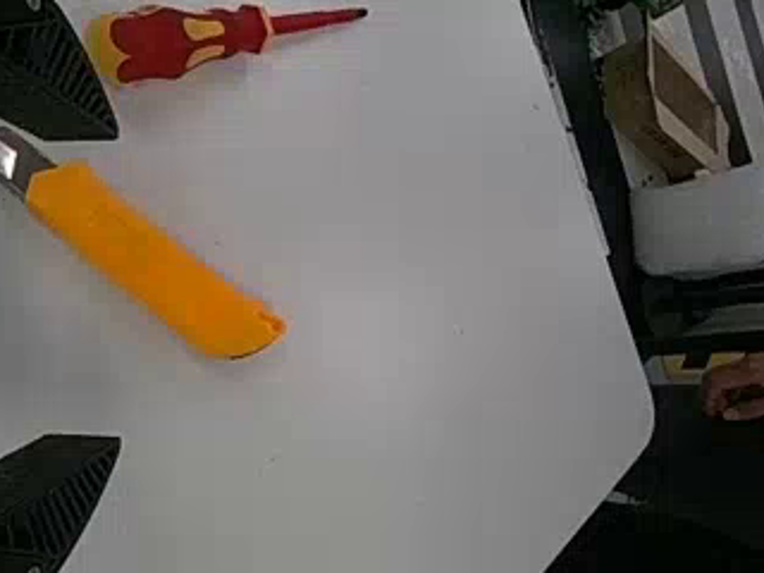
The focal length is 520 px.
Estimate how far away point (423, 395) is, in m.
0.328
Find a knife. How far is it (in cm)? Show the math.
Position in the image: (153, 261)
Opposite edges: (103, 271), (146, 217)
Size in pixels = √((146 − 103)² + (271 − 217)²) = 69 px
Physical size ≈ 3.0 cm
Distance = focal length × physical size ÷ size in pixels = 520 × 3.0 ÷ 69 = 22.6 cm
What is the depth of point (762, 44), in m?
3.738
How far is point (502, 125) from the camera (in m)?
0.421
